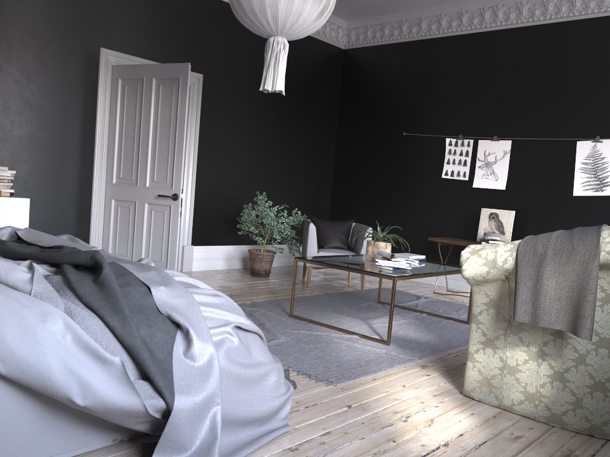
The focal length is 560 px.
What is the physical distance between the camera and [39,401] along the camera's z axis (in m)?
2.16

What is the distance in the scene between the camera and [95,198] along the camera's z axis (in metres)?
6.30

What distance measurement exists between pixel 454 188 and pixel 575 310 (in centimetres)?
526

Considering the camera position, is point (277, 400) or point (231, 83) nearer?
point (277, 400)

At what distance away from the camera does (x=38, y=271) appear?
7.72ft

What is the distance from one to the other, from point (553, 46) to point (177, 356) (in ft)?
21.5

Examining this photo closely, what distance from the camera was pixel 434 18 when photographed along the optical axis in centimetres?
813

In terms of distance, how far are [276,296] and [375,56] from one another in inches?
180

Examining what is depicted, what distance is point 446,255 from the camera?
8010mm

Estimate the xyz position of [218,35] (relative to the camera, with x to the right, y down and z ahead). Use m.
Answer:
(-1.12, -2.49, 7.37)

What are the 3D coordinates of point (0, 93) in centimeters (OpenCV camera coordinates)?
(-295, -131, 551)

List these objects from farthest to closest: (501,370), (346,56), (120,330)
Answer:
(346,56)
(501,370)
(120,330)

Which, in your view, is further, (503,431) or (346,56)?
(346,56)

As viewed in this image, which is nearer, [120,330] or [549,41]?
[120,330]

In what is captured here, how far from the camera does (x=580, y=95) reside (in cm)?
686

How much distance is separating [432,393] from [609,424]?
96cm

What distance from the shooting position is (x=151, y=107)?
6.08 metres

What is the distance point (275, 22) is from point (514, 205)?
4.70 m

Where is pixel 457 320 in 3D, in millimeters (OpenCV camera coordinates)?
(1522, 919, 5616)

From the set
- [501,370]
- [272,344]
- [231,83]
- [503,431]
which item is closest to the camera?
[503,431]

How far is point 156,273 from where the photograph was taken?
2.78m

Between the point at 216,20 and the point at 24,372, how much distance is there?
6.18m

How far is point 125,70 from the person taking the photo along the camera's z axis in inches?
246
